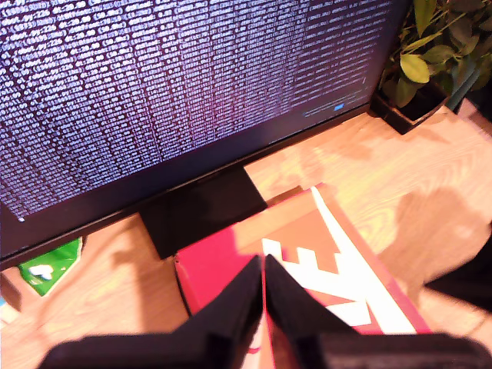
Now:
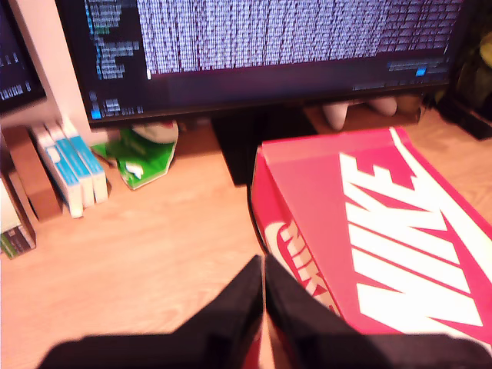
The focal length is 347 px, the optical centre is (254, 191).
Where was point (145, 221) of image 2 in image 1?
[70, 333]
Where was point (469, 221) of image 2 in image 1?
[391, 305]
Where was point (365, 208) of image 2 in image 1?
hidden
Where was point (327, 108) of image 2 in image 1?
hidden
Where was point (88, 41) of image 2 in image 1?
out of view
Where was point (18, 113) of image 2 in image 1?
out of view
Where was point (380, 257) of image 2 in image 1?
out of view
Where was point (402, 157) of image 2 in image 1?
[326, 228]
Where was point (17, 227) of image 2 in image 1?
out of view
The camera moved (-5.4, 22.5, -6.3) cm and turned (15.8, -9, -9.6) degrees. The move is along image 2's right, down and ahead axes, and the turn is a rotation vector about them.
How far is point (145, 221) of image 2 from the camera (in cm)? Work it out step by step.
Match in image 1: (70, 333)
Lens distortion: small
With the camera's turn undone = (70, 333) rotated by (-15.8, 9, 9.6) degrees = (83, 411)
Disparity in y = 411 - 221 = 190 px
Pixels from centre = 411 - 191 = 220 px
Depth = (focal length × move down - pixels from centre × move ahead) / disparity = (347 × 22.5 - 220 × (-6.3)) / 190 = (7807.5 - (-1386)) / 190 = 9193.5 / 190 = 48.4 cm
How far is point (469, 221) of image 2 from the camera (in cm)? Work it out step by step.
Match in image 1: (391, 305)
Lens distortion: small
With the camera's turn undone = (391, 305) rotated by (-15.8, 9, 9.6) degrees = (452, 475)
Disparity in y = 475 - 221 = 254 px
Pixels from centre = 475 - 191 = 284 px
Depth = (focal length × move down - pixels from centre × move ahead) / disparity = (347 × 22.5 - 284 × (-6.3)) / 254 = (7807.5 - (-1789.2)) / 254 = 9596.7 / 254 = 37.8 cm
